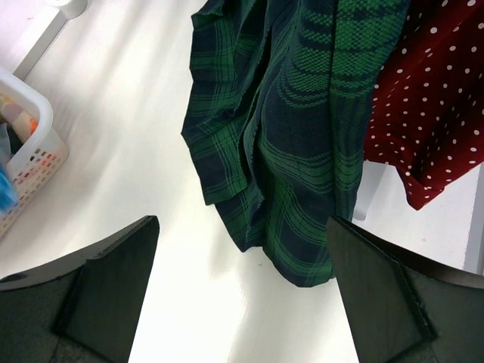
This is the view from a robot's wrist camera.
Should you shift left or right to be lined up with the white basket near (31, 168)?
1. right
2. left
Answer: 2. left
How far does the hand have to reach forward to get level with the white basket?
1. 15.8cm
2. 9.6cm
Answer: 1. 15.8cm
